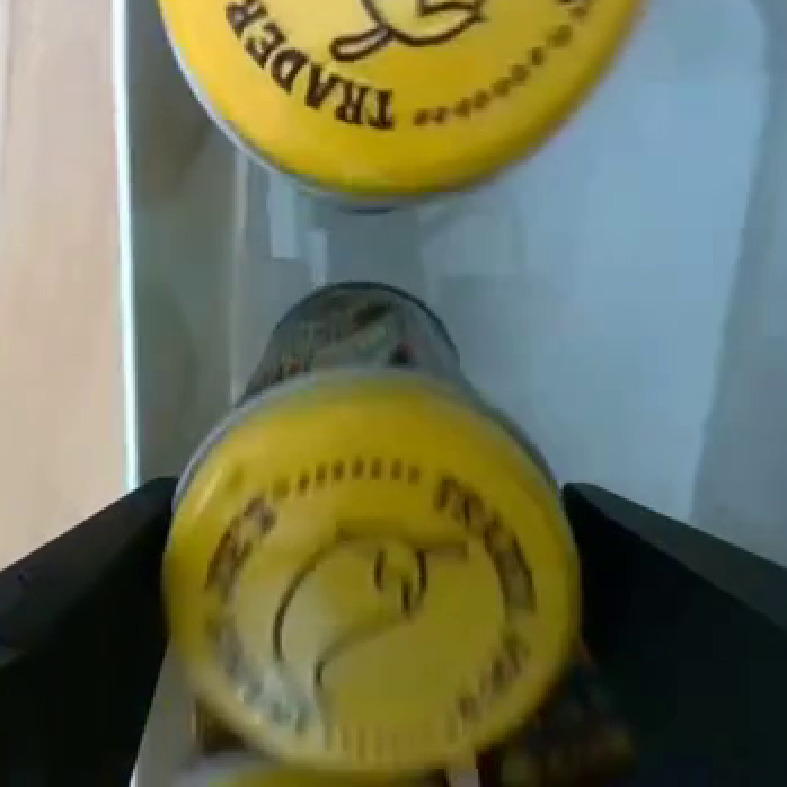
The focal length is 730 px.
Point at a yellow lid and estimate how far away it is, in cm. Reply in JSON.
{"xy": [393, 80], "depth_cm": 7.3}
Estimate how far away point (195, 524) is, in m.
0.08
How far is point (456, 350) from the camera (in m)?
0.18
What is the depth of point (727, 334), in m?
0.18
